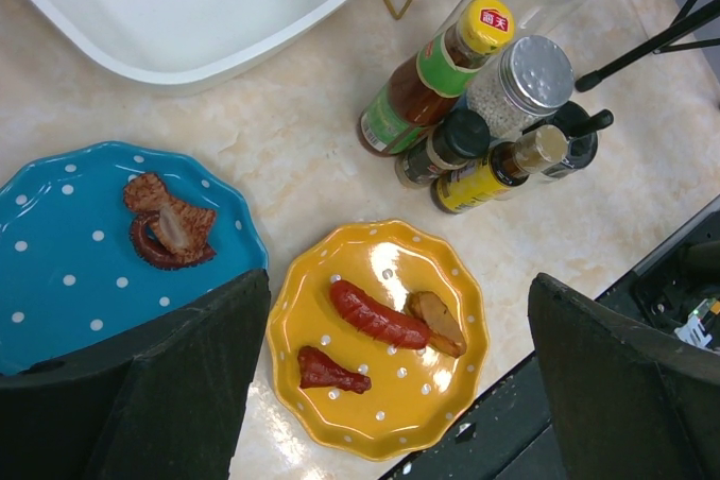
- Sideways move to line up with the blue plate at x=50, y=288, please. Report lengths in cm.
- left by 24.0 cm
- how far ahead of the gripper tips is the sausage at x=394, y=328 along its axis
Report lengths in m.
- 0.095 m
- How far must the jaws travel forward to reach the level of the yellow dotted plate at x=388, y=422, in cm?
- 4.1 cm
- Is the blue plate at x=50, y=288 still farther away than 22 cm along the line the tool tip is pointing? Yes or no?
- no
